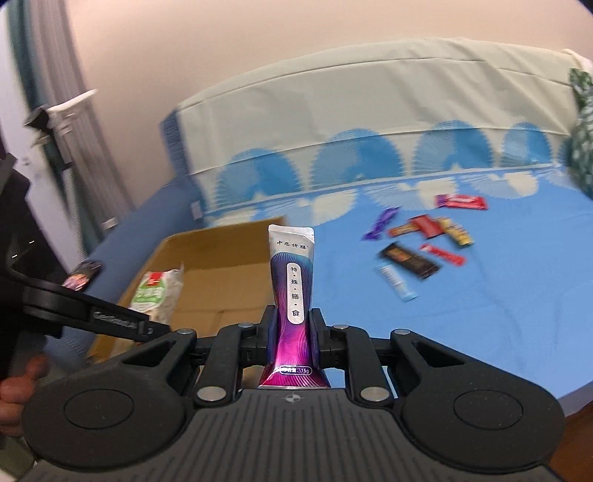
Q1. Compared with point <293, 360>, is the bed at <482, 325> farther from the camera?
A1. yep

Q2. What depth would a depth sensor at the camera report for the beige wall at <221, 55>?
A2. 753 mm

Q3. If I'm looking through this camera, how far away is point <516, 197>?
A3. 566 mm

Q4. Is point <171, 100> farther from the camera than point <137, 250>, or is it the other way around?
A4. point <171, 100>

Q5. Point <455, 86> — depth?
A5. 601 mm

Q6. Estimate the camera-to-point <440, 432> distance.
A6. 40 mm

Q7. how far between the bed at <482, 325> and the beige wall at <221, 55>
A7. 1026 mm

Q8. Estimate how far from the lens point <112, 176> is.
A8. 1008 mm

